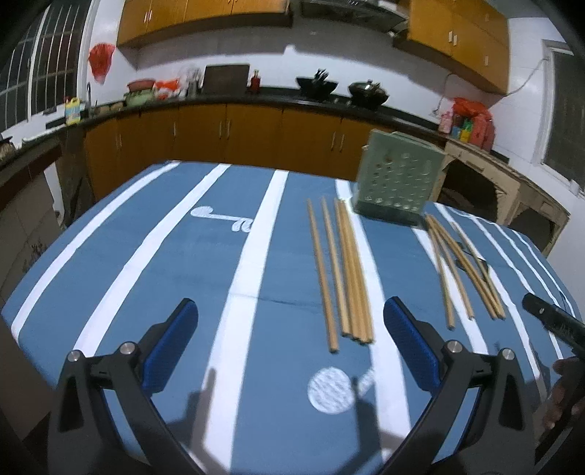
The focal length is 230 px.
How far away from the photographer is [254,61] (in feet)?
4.882

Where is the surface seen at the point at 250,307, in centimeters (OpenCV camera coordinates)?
(-3.8, 6.3, 19.6)

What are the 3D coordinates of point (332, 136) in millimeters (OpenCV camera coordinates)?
(263, -667, 1353)

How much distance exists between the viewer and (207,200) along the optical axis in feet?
1.123

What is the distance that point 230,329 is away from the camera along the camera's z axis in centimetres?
17.4

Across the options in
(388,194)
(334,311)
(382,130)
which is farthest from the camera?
(382,130)

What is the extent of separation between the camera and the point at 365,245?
0.976 ft

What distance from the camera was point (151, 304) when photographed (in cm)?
17.5

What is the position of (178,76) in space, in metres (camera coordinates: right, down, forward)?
(-1.063, -1.515, 1.496)

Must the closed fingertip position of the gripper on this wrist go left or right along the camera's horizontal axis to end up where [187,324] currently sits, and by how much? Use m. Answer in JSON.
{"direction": "left", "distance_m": 0.051}

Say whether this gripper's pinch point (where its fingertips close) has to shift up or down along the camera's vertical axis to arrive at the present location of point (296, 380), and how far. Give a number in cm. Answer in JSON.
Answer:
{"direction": "down", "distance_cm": 7.3}

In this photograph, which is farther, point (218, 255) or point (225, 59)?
point (225, 59)

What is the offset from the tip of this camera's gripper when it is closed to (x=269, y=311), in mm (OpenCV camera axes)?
(-20, 32, 65)

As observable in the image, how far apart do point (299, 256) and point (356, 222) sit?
135 mm

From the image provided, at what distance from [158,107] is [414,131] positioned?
6.076ft

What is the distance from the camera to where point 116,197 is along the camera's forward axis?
0.316 metres

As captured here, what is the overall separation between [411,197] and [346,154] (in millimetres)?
1196

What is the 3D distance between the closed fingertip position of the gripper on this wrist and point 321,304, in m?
0.087

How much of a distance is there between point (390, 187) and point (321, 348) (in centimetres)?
27.4

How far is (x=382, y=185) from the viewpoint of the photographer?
33.7 centimetres

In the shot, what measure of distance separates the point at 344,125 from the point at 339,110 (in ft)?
0.342

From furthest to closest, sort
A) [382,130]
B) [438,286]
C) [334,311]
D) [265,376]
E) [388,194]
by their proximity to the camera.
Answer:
[382,130] > [388,194] > [438,286] > [334,311] > [265,376]

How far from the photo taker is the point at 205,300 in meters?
0.194

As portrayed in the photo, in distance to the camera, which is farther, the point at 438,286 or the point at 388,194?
the point at 388,194

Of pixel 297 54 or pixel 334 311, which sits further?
pixel 297 54

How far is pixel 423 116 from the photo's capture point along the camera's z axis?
160.8cm

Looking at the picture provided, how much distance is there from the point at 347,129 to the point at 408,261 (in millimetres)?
1287
